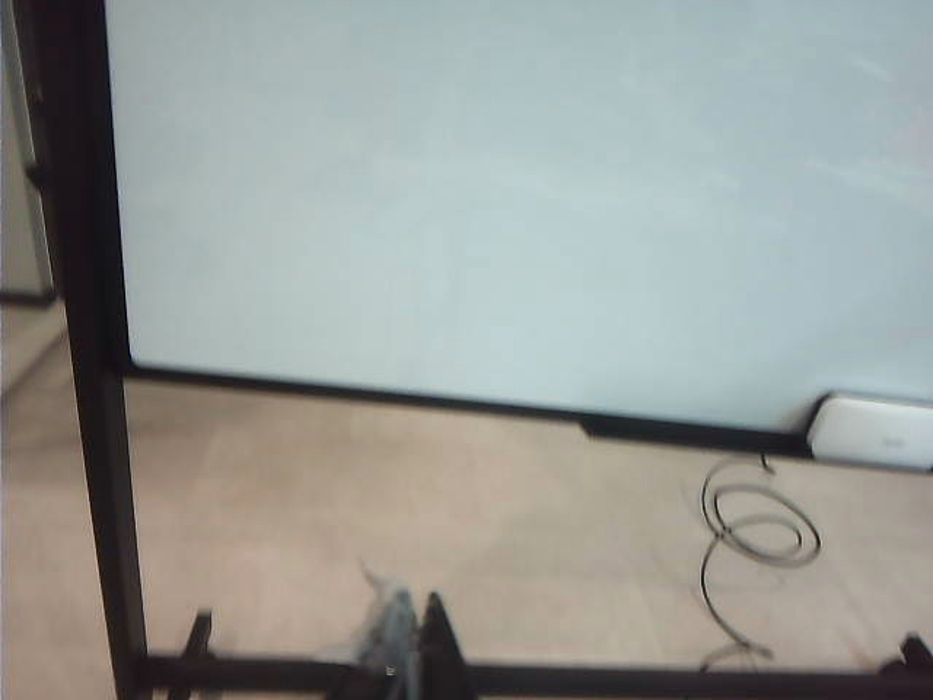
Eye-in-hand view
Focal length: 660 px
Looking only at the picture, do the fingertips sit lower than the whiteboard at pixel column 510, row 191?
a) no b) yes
b)
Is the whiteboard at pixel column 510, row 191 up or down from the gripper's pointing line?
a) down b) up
a)
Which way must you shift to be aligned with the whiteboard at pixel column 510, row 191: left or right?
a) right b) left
a)
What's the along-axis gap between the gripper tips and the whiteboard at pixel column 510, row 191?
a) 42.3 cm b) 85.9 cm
a)
